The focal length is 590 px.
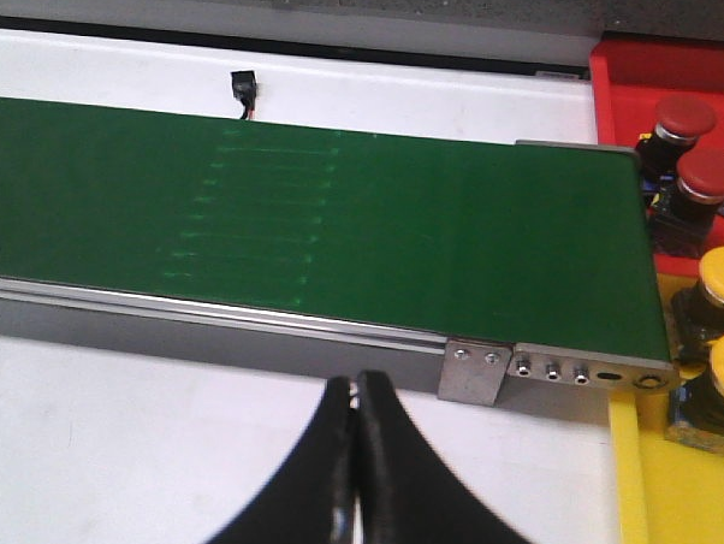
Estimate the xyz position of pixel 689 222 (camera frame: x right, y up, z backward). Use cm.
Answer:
(20.6, 3.1, -37.8)

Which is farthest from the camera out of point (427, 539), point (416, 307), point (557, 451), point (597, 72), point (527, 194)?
point (597, 72)

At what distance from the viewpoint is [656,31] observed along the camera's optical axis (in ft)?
1.562

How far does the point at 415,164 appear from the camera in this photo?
14.83 inches

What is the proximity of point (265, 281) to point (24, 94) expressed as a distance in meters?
0.368

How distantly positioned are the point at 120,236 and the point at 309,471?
0.301 meters

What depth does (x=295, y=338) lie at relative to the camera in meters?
0.325

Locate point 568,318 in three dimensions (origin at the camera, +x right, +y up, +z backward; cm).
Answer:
(10.6, -2.4, -30.9)

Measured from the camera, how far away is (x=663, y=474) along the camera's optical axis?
32.8 cm

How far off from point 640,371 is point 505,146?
16.3 cm

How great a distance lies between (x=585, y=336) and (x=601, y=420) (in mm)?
75

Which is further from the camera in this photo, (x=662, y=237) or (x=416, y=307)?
(x=662, y=237)

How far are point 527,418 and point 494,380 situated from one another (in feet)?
0.138

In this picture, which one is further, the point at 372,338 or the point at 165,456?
the point at 165,456

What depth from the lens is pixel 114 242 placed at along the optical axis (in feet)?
1.123

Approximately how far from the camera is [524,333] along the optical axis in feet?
0.994

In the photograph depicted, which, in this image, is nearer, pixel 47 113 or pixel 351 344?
pixel 351 344

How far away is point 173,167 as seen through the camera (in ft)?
1.236

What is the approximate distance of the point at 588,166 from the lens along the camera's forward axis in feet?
1.222

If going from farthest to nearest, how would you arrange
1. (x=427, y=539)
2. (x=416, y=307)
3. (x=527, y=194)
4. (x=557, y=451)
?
(x=527, y=194)
(x=557, y=451)
(x=416, y=307)
(x=427, y=539)

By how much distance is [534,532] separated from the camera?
12.34 inches

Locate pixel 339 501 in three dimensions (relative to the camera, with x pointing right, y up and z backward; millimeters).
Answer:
(-3, -28, -74)

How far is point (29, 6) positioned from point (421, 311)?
53.2 cm
